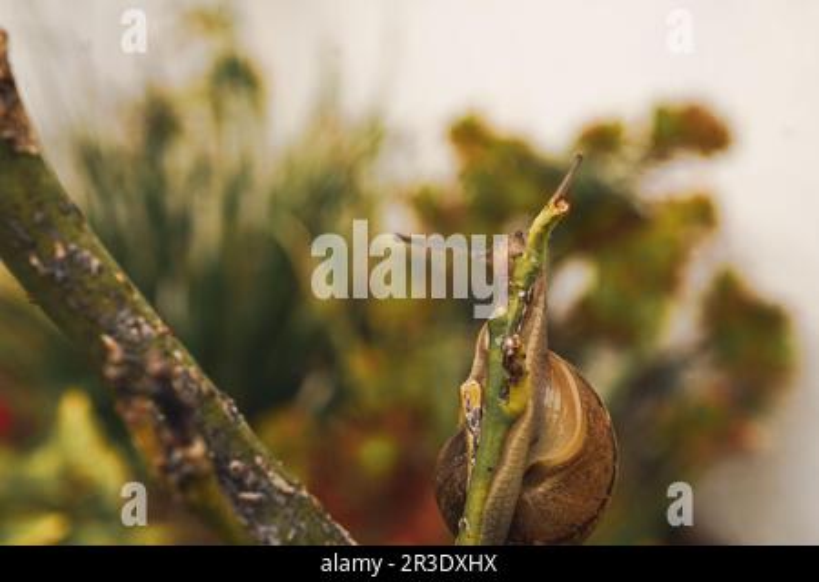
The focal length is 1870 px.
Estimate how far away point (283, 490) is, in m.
0.286
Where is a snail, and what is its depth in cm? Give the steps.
Position in the image: (537, 435)
Opposite edges: (523, 541), (577, 159)
Size in pixels = √((577 - 523)² + (541 - 159)²) = 386 px
Real size ≈ 5.8 cm
Depth = focal length × real size / size in pixels = 1870 × 5.8 / 386 = 28.1 cm
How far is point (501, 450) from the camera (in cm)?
27.2
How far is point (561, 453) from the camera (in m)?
0.281
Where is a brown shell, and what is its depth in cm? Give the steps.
Position in the image: (546, 482)
Opposite edges: (446, 524), (616, 442)
Size in pixels = √((616 - 446)² + (524 - 442)²) = 189 px
Real size ≈ 2.9 cm
Depth = focal length × real size / size in pixels = 1870 × 2.9 / 189 = 28.7 cm
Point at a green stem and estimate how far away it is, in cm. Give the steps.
Position in the image: (506, 388)
Opposite edges: (477, 544), (576, 159)
Size in pixels = √((576 - 477)² + (544 - 159)²) = 398 px
Real size ≈ 5.7 cm
Depth = focal length × real size / size in pixels = 1870 × 5.7 / 398 = 26.8 cm
